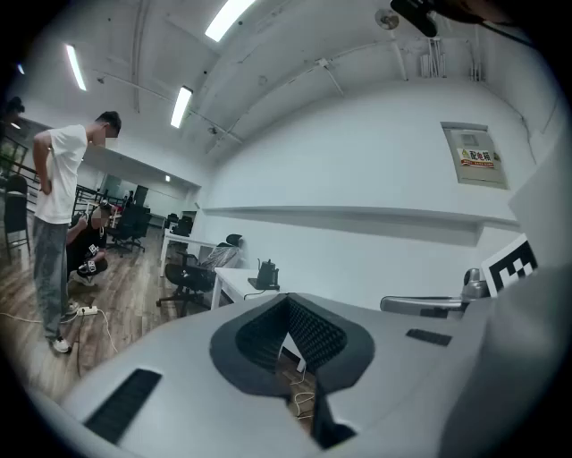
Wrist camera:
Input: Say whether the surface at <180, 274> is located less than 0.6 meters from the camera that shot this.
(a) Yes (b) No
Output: (b) No
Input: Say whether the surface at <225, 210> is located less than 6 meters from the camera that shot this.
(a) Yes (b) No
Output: (a) Yes
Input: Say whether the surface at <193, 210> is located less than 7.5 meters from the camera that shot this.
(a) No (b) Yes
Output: (b) Yes
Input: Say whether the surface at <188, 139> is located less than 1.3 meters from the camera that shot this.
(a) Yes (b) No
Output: (b) No
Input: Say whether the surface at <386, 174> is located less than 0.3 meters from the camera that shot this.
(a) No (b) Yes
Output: (a) No
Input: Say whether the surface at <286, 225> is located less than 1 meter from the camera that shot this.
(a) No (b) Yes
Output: (a) No
